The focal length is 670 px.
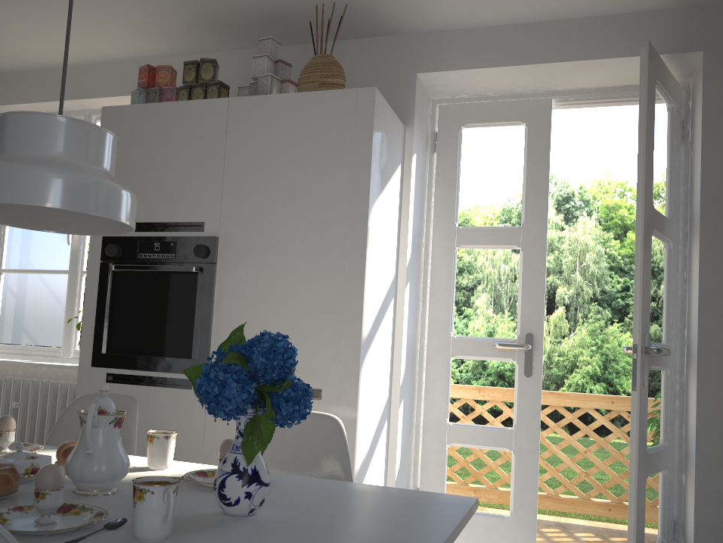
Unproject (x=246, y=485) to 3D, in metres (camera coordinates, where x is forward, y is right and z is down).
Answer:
(1.25, -0.22, 0.40)

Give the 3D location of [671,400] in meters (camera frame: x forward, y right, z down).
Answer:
(2.99, 1.40, 0.58)

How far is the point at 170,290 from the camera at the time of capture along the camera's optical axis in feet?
9.86

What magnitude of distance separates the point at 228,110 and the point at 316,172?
0.53 meters

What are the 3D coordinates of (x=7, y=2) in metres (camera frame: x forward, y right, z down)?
(3.30, -1.71, -1.29)

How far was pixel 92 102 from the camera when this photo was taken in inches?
157

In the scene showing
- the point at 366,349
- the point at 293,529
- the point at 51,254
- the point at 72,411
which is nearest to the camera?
the point at 293,529

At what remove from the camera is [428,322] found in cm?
347

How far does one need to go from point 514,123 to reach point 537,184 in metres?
0.35

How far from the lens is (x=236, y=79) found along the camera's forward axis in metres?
3.65

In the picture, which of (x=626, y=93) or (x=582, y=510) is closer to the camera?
(x=626, y=93)

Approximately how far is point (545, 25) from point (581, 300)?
924 cm

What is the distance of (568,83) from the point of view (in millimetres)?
3346

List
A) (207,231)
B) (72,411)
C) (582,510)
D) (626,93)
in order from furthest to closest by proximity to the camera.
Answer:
(582,510)
(626,93)
(207,231)
(72,411)

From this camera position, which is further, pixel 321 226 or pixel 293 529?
pixel 321 226

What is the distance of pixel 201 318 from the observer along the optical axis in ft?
9.59

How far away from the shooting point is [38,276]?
413 cm

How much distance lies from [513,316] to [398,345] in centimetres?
915

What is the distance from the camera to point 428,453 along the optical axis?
11.1 ft

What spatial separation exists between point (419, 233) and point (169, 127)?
51.7 inches

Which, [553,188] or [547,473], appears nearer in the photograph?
[547,473]

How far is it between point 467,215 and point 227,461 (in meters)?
11.3

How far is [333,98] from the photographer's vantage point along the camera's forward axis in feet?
9.45
